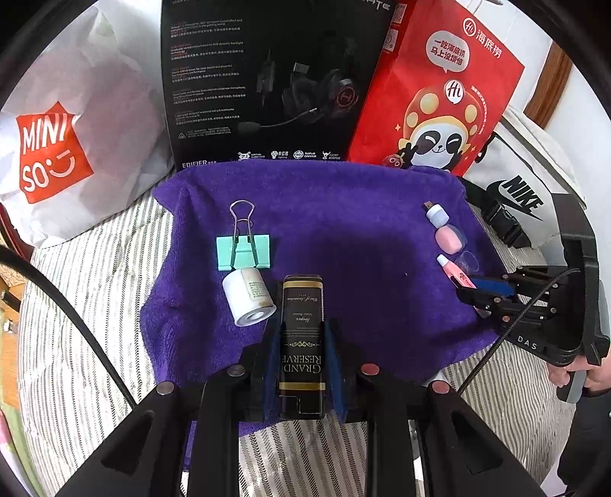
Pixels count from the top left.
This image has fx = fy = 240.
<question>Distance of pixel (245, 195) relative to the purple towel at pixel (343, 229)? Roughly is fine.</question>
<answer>A string stretched from the purple towel at pixel (343, 229) to pixel (245, 195) would measure 0.10 meters.</answer>
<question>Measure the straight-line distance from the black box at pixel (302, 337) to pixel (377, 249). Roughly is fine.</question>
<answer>The straight-line distance between the black box at pixel (302, 337) and pixel (377, 249) is 0.14 meters.</answer>
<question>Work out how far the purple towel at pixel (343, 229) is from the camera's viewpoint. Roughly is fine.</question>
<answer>The purple towel at pixel (343, 229) sits 0.22 meters from the camera.</answer>
